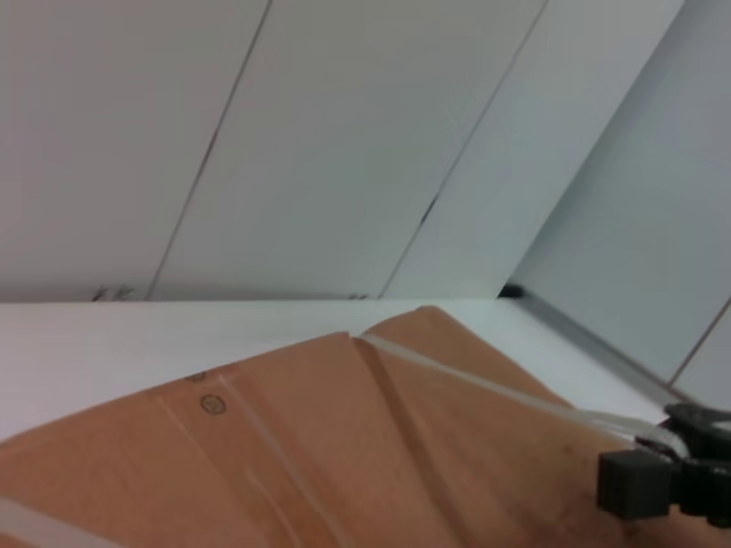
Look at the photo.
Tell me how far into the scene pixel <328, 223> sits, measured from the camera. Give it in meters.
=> approximately 0.942 m
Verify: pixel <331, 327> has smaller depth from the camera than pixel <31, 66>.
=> no
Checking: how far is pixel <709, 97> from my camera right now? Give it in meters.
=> approximately 1.221 m
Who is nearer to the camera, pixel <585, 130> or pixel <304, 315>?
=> pixel <304, 315>
